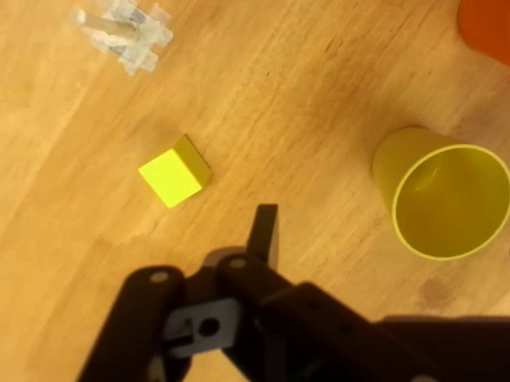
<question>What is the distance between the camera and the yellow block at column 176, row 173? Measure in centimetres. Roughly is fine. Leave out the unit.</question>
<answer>29</answer>
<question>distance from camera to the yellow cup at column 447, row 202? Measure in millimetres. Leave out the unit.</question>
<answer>323</answer>
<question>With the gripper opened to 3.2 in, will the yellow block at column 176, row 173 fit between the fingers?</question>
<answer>Yes</answer>
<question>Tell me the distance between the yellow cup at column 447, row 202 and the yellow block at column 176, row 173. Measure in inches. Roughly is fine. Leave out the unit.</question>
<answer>8</answer>
